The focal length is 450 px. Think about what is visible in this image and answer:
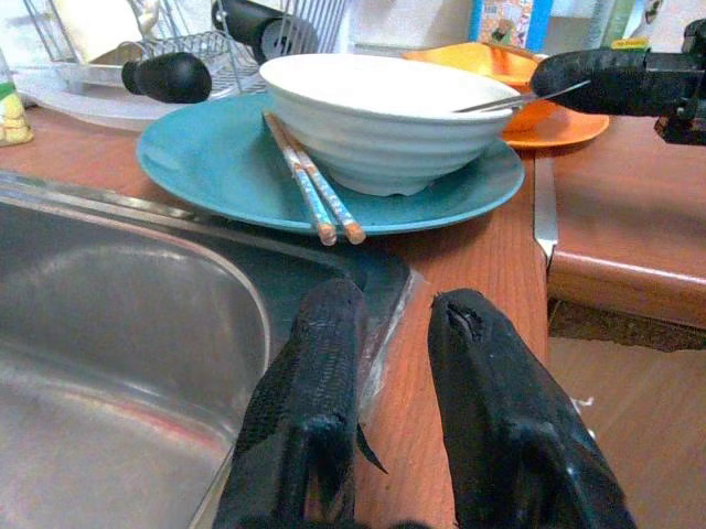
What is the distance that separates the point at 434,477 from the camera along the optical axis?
0.452 ft

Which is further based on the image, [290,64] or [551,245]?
[290,64]

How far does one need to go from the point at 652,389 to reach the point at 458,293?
0.995 feet

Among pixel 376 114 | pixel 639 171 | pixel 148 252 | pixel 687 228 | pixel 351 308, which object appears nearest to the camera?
pixel 351 308

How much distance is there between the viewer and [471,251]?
248 millimetres

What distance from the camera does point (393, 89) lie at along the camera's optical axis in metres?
0.34

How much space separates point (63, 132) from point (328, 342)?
430 millimetres

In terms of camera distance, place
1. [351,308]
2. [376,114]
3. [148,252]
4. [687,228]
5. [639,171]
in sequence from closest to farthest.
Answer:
[351,308]
[376,114]
[148,252]
[687,228]
[639,171]

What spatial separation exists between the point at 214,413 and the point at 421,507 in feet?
0.66

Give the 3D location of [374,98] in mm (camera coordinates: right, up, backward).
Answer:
(13, 129, -340)

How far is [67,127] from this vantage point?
408 mm

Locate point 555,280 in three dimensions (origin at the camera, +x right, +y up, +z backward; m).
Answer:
(0.120, -0.008, -0.270)

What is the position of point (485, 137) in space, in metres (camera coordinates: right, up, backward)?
(0.069, 0.070, -0.240)

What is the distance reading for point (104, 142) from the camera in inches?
14.83

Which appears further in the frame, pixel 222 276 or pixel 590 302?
pixel 590 302

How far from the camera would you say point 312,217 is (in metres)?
0.19

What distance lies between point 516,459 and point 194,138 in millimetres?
288

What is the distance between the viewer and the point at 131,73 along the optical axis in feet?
1.27

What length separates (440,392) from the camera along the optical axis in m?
0.09

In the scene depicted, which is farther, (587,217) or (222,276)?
(587,217)

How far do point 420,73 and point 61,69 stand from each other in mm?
381

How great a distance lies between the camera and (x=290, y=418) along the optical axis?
0.06 meters

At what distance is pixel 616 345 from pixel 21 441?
413 mm
